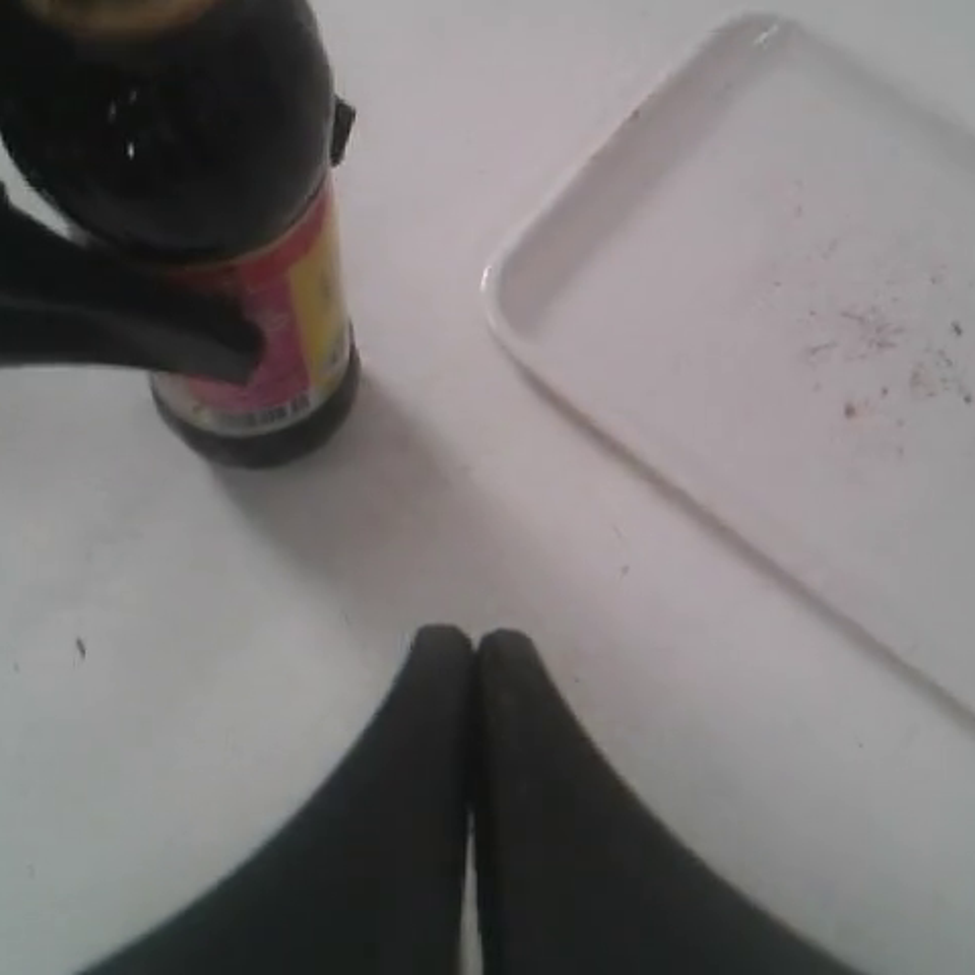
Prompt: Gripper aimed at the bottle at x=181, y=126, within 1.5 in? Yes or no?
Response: No.

